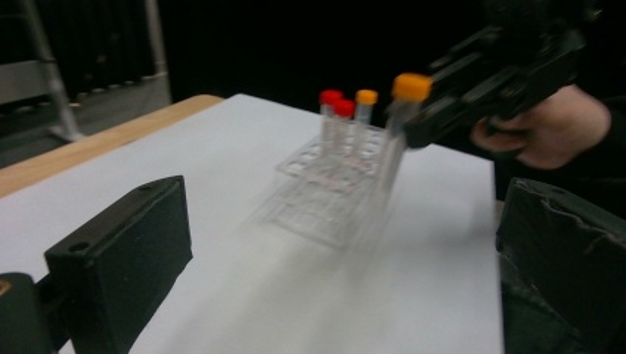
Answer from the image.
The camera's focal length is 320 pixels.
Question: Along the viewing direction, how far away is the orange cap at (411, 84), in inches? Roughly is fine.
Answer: 8 in

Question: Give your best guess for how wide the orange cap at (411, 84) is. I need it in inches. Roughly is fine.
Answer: 1 in

